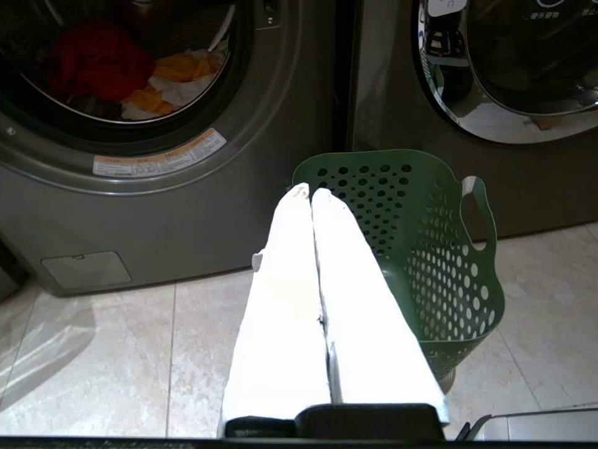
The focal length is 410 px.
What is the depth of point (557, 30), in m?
0.604
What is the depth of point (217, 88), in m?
0.685
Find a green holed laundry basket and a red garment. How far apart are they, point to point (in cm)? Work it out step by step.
Green holed laundry basket: at (401, 192), depth ≈ 79.7 cm
Red garment: at (99, 66), depth ≈ 90.7 cm
Offset in the image plane ≈ 70.3 cm
Depth offset = 90.7 - 79.7 = 11.0 cm
Total distance = √(offset in the image plane² + depth offset²) = √(70.3² + 11.0²) = 71.2 cm
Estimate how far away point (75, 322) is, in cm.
89.3
